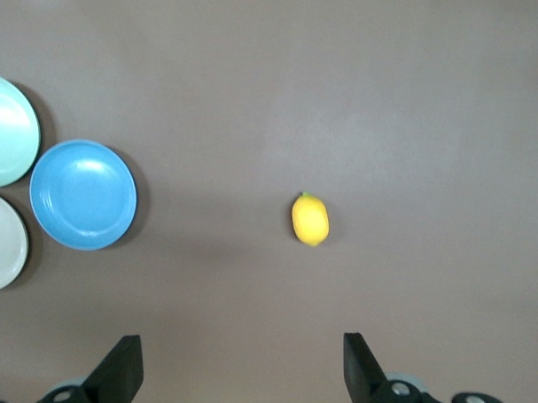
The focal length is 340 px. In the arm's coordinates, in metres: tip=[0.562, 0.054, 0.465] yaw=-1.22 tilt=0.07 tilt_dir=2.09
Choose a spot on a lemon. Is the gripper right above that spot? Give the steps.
Lemon: pixel (310, 219)
Where the gripper would land: (275, 214)
Error right in the image ~ 0.058 m
Error up in the image ~ 0.000 m
Image right, in the arm's axes = (cos(yaw), sin(yaw)) = (cos(-1.22), sin(-1.22)) = (0.344, -0.939)
Image up, in the arm's axes = (-sin(yaw), cos(yaw)) = (0.939, 0.344)
Move = error right * image right + error up * image up = 0.058 * (0.344, -0.939) + 0.000 * (0.939, 0.344) = (0.020, -0.054) m
Target = tip + move = (0.562, 0.054) + (0.020, -0.054) = (0.582, 0.000) m
Length of the move = sqrt(0.020**2 + (-0.054)**2) = 0.058 m
Lined up (within 0.02 m)? 0.058 >= 0.02, so no
